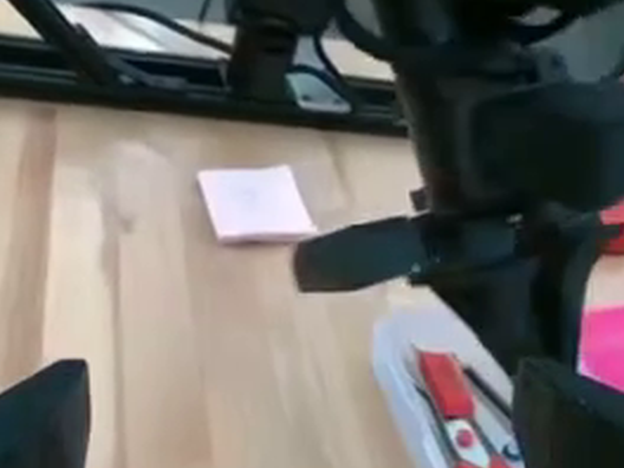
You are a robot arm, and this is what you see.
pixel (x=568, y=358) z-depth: 0.34 m
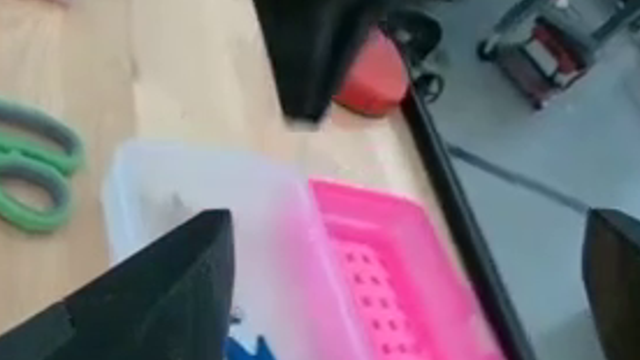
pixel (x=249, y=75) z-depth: 0.58 m
